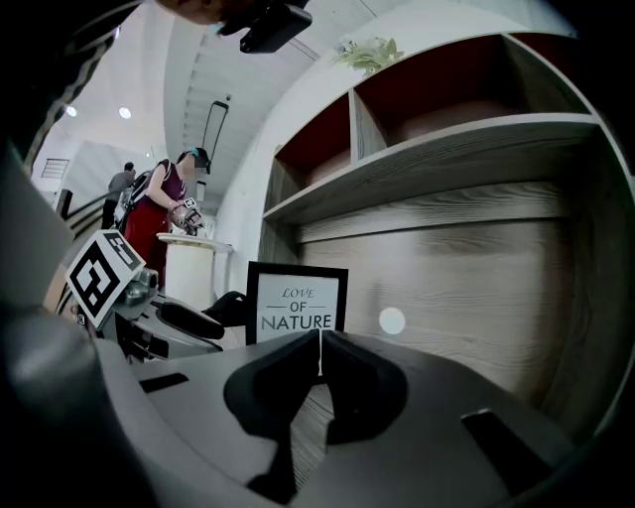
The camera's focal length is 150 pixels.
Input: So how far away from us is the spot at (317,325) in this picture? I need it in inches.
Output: Roughly 8.9 in.
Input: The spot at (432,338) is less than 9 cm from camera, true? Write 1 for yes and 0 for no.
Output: 0
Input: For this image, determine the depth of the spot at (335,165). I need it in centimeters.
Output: Around 40.9 cm.
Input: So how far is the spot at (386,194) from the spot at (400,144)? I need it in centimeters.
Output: approx 10.6 cm
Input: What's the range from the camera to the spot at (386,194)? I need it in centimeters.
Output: 23.6 cm.
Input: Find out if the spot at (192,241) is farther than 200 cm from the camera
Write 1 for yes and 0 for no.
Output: 0
